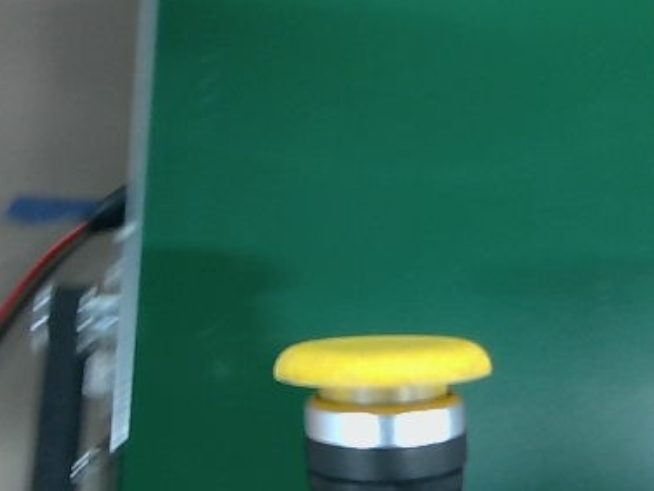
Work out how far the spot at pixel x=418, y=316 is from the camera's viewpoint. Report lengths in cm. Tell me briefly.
Somewhere near 21.4 centimeters.
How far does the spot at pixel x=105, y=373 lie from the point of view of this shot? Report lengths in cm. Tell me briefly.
22.6 centimeters or so.
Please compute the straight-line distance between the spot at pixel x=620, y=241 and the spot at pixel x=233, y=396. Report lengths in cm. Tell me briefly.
Just about 11.4 centimeters.
